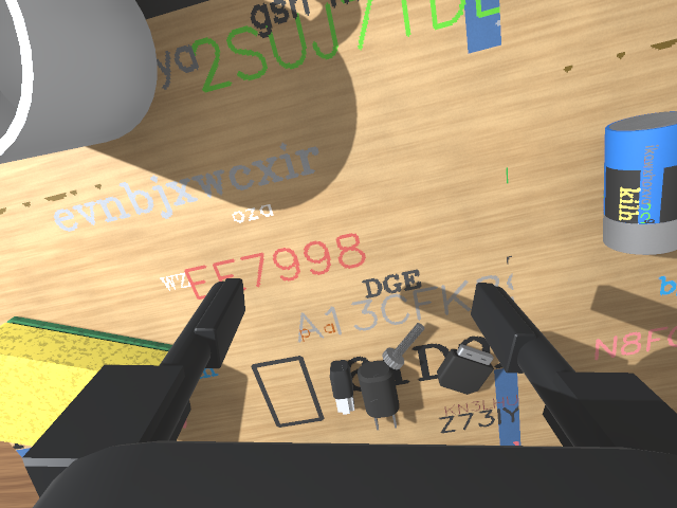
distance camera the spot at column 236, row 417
26.8cm

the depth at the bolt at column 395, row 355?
23.1cm

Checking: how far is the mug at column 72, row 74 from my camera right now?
12.1cm

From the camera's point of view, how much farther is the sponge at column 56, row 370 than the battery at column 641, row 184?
4.2cm

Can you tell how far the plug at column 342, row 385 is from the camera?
23.7cm

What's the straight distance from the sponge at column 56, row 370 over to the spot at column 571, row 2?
32.3cm

